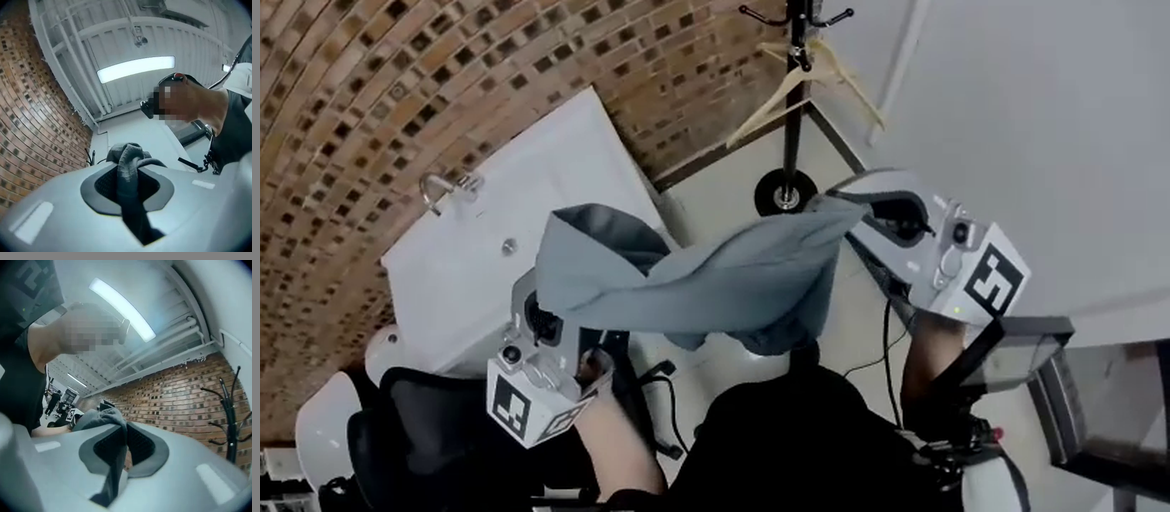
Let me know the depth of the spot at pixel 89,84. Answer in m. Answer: 1.00
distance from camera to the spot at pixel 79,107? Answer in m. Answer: 1.19
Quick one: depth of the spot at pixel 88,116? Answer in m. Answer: 1.45
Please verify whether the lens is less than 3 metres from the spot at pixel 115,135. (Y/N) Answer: Y
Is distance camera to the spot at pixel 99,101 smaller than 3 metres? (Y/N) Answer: Y
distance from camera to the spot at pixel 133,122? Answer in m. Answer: 1.39
